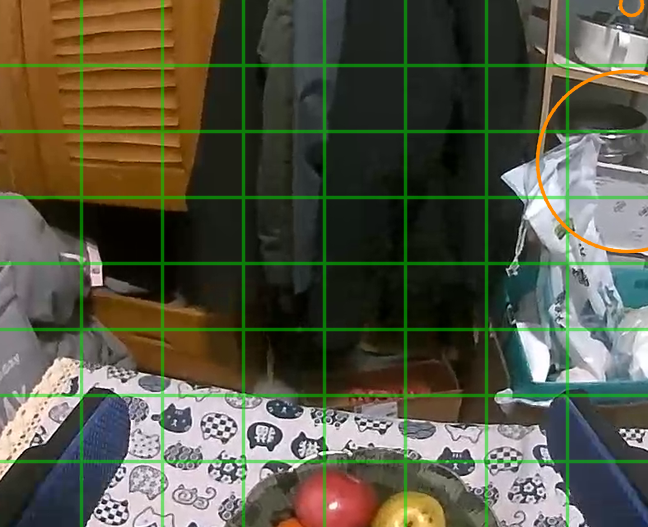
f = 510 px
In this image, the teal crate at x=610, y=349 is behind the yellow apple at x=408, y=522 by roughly 29.6 cm.
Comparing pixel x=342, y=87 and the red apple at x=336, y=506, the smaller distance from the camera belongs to the red apple at x=336, y=506.
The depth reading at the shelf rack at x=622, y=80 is 72.2 cm.
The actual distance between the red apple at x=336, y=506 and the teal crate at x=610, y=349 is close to 50.6 cm.
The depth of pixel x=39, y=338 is 80.5 cm.
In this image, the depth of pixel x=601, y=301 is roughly 65.5 cm.
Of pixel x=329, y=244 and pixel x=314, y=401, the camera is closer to pixel x=329, y=244.
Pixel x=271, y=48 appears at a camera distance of 59.7 cm.
